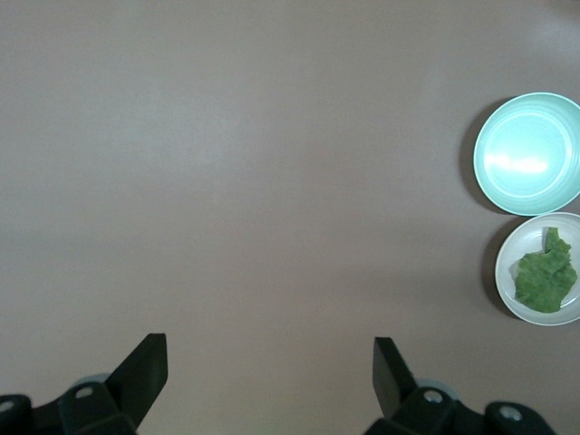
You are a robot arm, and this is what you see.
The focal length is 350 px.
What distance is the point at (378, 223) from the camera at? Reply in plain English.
Close to 24.0 in.
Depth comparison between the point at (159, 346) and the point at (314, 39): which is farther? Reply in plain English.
It's the point at (314, 39).
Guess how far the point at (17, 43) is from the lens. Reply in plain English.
I'd say 23.0 in.
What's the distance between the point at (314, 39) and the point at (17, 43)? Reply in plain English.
They're about 19.5 in apart.
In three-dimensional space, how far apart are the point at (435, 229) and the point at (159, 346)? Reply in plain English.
roughly 21.9 in
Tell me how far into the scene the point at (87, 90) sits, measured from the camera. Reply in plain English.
I'd say 23.3 in.
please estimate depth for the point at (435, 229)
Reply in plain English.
Maybe 24.0 in.
